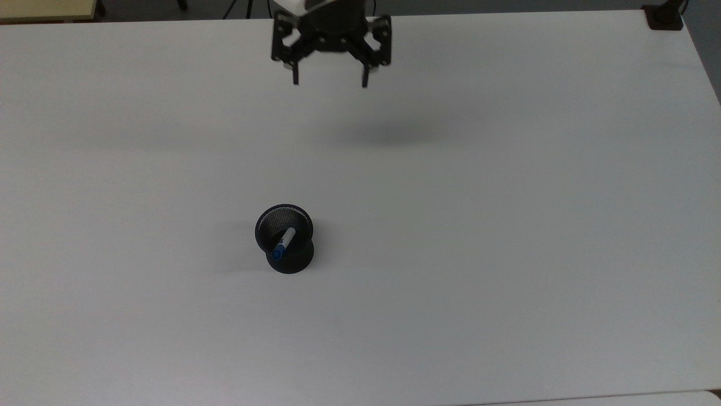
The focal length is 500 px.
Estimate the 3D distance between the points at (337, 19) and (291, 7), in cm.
8.1
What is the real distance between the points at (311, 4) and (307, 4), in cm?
0.5
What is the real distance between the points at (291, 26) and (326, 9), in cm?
7.4
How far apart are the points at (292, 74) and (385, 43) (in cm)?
13.4
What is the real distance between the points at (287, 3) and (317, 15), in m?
0.072
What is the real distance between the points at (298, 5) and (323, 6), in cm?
6.0
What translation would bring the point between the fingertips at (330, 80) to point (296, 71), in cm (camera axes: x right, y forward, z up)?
-4.3, -3.2, 0.5
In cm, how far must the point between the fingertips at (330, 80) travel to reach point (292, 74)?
5.4
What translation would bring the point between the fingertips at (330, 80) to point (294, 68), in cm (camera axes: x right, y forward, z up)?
-4.5, -3.6, 0.7
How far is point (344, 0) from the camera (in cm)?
53.1
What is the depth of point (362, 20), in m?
0.578
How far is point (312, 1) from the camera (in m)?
0.494
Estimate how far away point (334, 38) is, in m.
0.605
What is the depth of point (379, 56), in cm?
63.2
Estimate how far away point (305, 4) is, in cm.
48.8
